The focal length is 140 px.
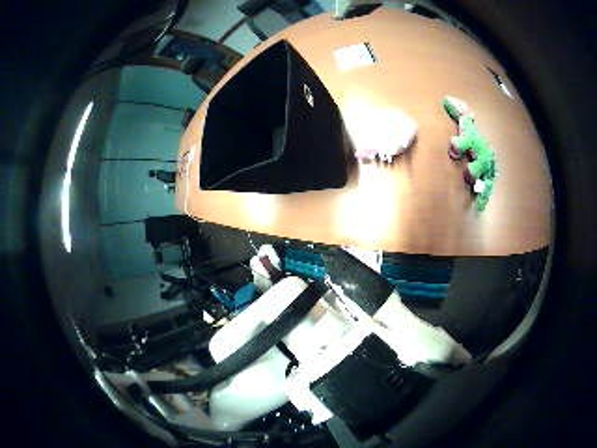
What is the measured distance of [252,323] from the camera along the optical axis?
0.570 ft

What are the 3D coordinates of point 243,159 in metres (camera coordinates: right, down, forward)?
(-0.172, -0.191, 0.408)

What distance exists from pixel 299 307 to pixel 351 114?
0.50 m

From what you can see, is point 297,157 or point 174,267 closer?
point 297,157

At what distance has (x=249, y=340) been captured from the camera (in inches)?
5.99

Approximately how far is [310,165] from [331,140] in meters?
0.13

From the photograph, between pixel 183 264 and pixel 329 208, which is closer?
pixel 329 208

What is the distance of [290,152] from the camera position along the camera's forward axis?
161 millimetres

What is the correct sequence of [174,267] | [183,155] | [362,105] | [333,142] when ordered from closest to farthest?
[333,142] → [362,105] → [183,155] → [174,267]

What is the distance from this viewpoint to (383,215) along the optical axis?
336 mm

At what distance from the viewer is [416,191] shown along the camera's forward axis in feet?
0.92

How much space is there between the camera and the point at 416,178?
27.6 cm

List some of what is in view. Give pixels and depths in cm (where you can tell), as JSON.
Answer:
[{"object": "green toy", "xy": [474, 154]}, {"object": "white toy", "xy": [385, 133], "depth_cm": 24.0}, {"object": "black container", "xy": [271, 127], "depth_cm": 49.3}, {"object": "tabletop", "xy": [420, 210], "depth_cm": 27.9}]

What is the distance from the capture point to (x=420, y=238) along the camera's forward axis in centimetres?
28.2

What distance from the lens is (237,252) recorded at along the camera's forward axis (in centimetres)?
221.0

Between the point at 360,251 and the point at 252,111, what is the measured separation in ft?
1.85

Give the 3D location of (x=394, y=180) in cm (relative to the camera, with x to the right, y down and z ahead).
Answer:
(25.1, -10.2, 31.1)

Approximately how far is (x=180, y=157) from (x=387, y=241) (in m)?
2.55
